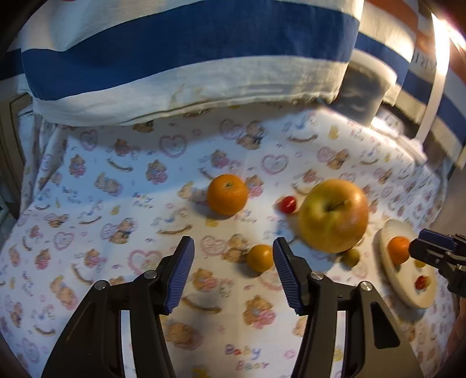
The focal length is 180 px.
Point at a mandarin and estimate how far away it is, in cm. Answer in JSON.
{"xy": [227, 194], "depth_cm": 20.2}
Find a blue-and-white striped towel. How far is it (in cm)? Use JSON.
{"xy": [186, 58], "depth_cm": 11.2}
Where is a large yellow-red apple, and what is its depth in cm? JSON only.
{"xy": [334, 215], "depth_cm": 15.7}
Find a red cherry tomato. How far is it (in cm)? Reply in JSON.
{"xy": [287, 203], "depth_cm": 23.6}
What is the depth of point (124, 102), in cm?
11.8
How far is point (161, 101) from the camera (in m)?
0.128
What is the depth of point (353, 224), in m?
0.146
